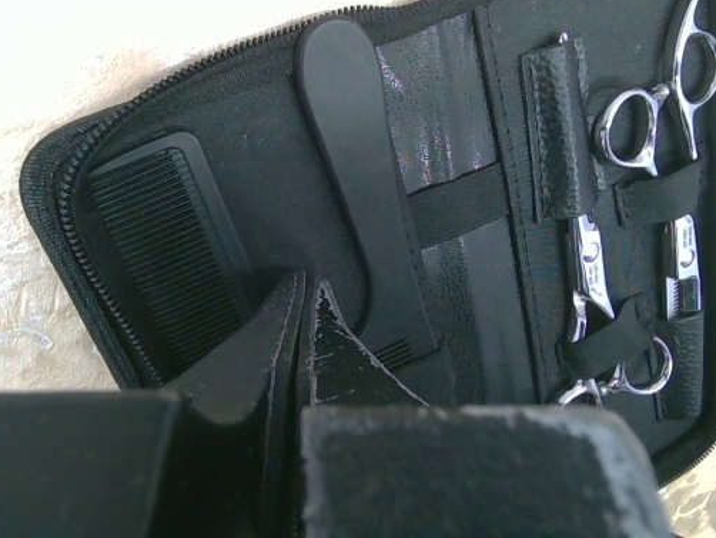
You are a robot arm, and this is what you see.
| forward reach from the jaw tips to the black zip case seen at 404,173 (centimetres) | 3.0 |
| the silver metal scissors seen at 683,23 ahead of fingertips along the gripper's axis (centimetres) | 7.5 |
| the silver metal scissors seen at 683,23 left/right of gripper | right |
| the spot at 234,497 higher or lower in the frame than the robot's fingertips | lower |
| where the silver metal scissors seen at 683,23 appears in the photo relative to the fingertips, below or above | above |
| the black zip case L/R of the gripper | right |
